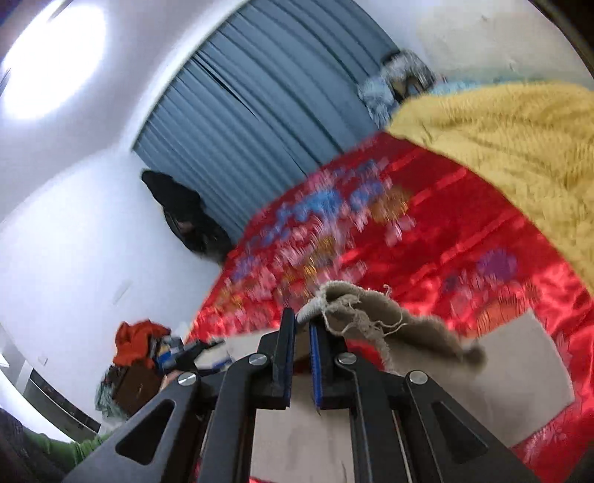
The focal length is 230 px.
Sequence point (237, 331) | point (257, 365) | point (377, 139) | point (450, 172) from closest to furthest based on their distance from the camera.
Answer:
1. point (257, 365)
2. point (450, 172)
3. point (237, 331)
4. point (377, 139)

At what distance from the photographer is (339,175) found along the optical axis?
3.642 feet

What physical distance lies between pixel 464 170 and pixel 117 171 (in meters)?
3.24

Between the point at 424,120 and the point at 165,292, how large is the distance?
101.77 inches

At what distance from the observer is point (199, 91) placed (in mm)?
1854

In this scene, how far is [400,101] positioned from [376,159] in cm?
126.4

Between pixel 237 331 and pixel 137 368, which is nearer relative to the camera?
pixel 237 331

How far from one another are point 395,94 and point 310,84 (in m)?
0.80

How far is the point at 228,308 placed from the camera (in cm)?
82.1

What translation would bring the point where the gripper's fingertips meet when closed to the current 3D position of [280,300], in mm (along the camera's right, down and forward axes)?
(-61, 92, 502)

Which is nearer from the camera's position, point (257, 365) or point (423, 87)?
point (257, 365)

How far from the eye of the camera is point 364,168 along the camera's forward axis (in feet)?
3.10

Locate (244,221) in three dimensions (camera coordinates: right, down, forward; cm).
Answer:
(-72.8, -41.8, 282.9)

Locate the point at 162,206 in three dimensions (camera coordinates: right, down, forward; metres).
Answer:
(-1.612, -0.556, 2.246)

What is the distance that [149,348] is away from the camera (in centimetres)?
143.7

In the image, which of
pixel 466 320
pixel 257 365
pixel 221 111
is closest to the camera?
pixel 257 365

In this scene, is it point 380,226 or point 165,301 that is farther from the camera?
point 165,301

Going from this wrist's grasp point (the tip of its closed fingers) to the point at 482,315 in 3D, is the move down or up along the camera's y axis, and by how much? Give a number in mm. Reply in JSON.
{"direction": "down", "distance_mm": 46}

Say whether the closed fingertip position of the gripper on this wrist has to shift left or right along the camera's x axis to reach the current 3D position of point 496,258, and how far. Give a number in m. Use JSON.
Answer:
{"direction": "right", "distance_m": 0.302}

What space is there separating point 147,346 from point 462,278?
201.5 cm

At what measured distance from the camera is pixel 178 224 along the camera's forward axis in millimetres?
2327

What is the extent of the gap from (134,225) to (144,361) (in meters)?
1.51

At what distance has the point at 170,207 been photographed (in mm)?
2263

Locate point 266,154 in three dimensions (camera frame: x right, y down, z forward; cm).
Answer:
(-37.7, -108.1, 226.0)

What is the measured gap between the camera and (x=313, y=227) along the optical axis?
0.85 metres

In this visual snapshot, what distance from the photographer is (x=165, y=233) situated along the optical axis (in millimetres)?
2365

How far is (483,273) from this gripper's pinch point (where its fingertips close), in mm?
307
